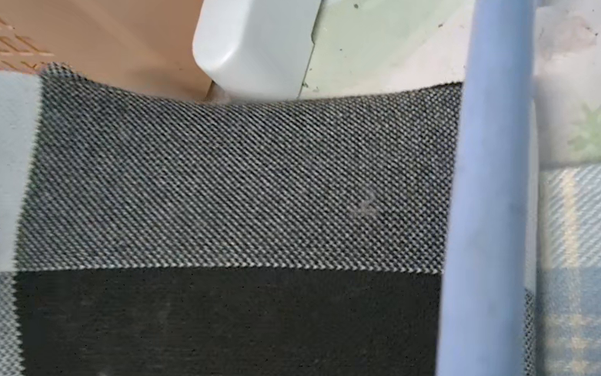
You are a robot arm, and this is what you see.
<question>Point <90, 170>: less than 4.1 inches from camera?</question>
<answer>no</answer>
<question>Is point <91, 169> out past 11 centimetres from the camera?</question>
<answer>yes</answer>
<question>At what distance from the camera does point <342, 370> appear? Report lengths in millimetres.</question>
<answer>Close to 171 millimetres.</answer>
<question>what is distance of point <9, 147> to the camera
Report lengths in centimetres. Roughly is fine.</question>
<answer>Estimated at 22 centimetres.</answer>
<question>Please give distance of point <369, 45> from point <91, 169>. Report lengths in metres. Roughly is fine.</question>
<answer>About 0.15 metres, straight-line.</answer>
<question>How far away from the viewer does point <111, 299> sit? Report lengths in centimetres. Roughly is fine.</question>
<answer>It's about 21 centimetres away.</answer>
